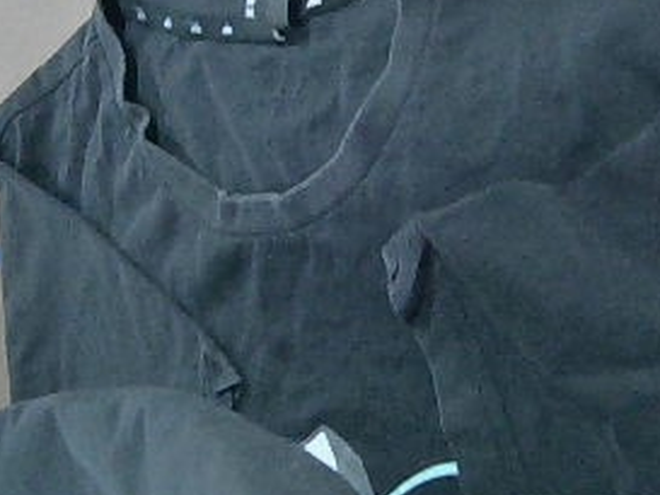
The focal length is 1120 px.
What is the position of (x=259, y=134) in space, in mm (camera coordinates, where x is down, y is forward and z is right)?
(-45, 441, -28)

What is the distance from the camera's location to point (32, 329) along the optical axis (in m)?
0.58

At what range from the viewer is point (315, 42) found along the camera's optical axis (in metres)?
0.41

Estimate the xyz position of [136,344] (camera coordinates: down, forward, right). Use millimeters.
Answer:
(44, 516, -88)

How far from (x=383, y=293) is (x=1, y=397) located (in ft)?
1.02

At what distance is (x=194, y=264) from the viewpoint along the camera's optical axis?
1.574 ft

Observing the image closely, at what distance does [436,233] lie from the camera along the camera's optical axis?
358mm

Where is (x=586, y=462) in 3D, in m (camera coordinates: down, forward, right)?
(0.065, 0.337, 0.077)

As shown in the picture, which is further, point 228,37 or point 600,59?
point 228,37

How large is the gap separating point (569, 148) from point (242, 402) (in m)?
0.20

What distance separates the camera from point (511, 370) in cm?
35.8

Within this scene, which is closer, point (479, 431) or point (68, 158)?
point (479, 431)

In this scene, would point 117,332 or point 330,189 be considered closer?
point 330,189

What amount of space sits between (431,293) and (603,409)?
82mm

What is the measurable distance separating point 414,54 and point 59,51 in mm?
236

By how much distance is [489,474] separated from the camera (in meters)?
0.37

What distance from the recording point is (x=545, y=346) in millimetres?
337

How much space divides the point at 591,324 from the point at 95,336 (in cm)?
28.7

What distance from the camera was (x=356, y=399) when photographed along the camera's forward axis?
0.42m

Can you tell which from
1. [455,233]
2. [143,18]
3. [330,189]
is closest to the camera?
[455,233]

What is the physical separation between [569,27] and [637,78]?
0.03 m

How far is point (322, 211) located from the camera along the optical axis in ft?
1.37

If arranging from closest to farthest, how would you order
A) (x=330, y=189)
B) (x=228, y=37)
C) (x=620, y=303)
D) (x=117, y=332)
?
(x=620, y=303)
(x=330, y=189)
(x=228, y=37)
(x=117, y=332)
